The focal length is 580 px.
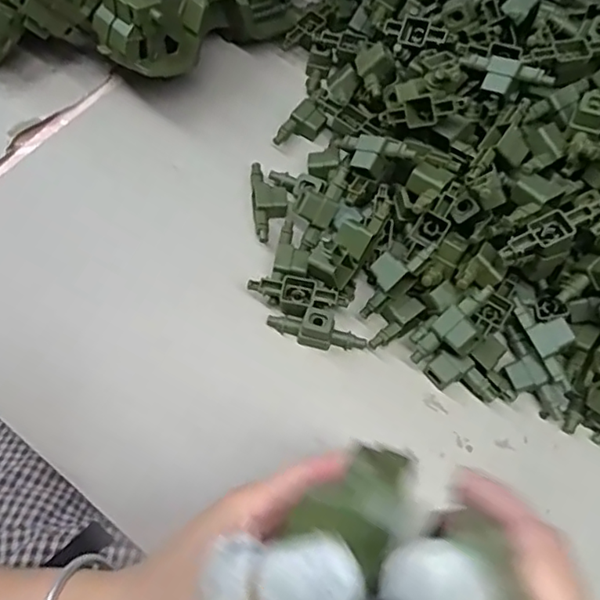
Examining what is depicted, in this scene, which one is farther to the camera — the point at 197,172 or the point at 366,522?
the point at 197,172

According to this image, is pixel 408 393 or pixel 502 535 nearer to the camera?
pixel 502 535

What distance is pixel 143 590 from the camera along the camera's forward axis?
246 millimetres

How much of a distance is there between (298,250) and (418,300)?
0.093 m

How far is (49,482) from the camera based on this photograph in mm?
589

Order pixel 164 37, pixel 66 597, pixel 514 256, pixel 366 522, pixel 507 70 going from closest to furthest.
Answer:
1. pixel 366 522
2. pixel 66 597
3. pixel 514 256
4. pixel 507 70
5. pixel 164 37

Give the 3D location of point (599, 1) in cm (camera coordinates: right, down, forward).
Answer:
(21.9, -21.9, 42.3)

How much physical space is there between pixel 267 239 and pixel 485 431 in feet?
0.663

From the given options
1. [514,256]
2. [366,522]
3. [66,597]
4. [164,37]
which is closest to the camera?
[366,522]

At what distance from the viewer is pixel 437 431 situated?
38.1 cm

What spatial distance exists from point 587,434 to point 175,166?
14.16 inches

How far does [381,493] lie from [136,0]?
383mm

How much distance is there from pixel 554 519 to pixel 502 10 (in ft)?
1.168

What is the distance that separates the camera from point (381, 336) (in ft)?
1.295

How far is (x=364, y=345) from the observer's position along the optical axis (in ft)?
1.314

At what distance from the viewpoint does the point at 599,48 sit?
39.7 cm

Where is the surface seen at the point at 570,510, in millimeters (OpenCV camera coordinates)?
(170, 132, 364)

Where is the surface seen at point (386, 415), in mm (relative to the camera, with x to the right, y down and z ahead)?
(58, 78, 389)

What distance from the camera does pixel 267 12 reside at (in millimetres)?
498

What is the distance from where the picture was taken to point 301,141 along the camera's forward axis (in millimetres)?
479

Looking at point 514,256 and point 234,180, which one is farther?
point 234,180

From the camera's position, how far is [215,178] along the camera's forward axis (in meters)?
0.459

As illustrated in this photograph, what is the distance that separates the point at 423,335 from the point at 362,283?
63mm
